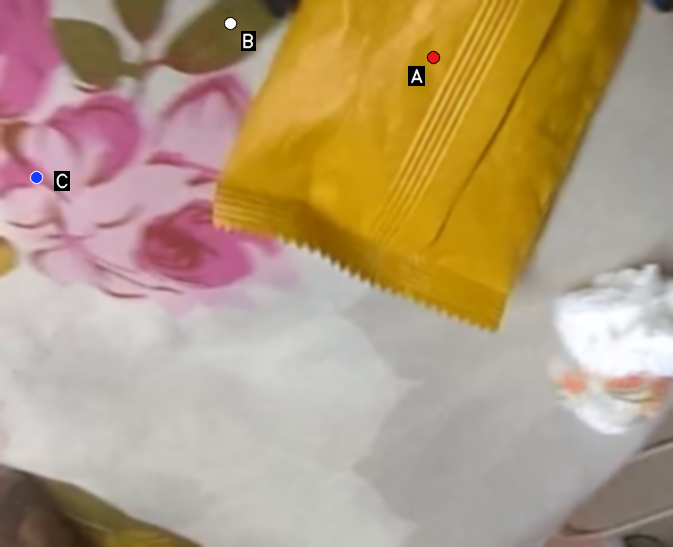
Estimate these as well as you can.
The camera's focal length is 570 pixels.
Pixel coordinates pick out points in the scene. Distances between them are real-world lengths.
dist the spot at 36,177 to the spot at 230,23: 2.8 inches
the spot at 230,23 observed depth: 4.5 inches
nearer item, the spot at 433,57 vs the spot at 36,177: The spot at 433,57
